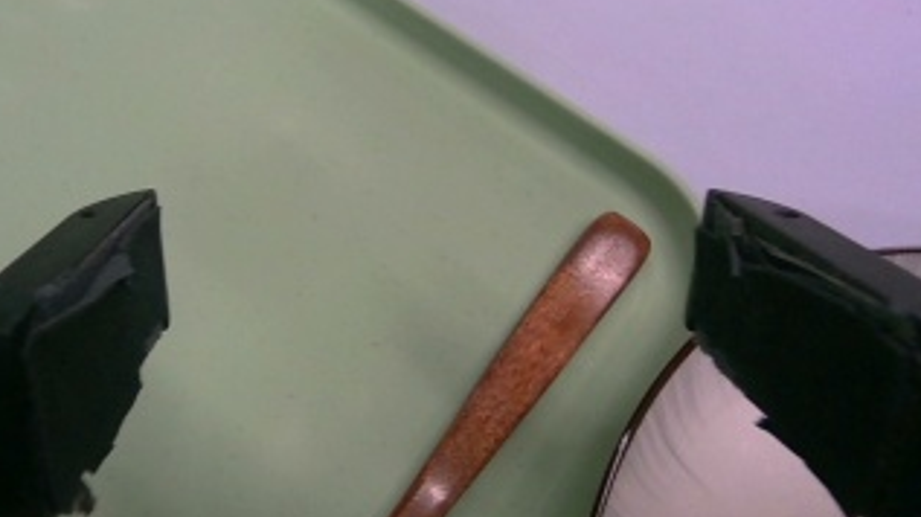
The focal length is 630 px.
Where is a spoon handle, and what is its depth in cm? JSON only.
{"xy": [521, 370], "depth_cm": 15.0}
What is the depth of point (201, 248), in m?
0.169
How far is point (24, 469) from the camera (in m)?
0.064
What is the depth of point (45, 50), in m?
0.197
